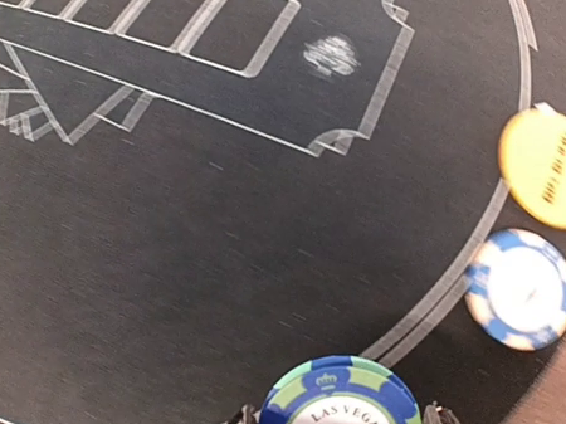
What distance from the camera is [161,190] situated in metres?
0.148

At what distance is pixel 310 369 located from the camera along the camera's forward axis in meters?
0.095

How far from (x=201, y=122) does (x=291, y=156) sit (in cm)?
3.7

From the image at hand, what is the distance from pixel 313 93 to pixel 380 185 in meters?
0.044

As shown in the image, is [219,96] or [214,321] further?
[219,96]

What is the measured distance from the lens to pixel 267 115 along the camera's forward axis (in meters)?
0.155

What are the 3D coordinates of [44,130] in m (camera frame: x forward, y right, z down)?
(0.159, -0.101, -0.033)

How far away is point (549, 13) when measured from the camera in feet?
0.549

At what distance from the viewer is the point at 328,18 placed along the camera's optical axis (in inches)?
6.61

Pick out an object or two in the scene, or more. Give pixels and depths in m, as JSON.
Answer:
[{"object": "orange disc", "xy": [555, 169], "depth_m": 0.140}, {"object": "blue-white chip", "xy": [521, 288], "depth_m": 0.125}]

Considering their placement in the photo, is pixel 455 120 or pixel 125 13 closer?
pixel 455 120

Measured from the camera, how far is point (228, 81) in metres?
0.160

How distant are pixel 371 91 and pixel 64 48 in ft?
0.458

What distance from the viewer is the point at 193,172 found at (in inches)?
5.90

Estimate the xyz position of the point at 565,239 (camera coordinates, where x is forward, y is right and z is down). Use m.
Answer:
(0.134, 0.104, 0.011)

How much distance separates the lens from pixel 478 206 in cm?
14.1

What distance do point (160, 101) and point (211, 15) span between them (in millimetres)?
46
